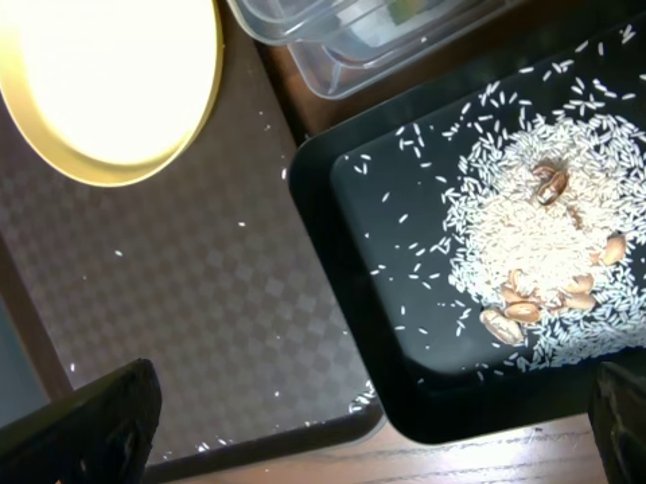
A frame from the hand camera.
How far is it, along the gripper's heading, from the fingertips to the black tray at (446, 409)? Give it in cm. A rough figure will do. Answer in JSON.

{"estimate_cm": 13}

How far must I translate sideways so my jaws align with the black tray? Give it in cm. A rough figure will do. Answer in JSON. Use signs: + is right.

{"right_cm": 5}

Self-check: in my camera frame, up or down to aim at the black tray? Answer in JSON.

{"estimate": "down"}

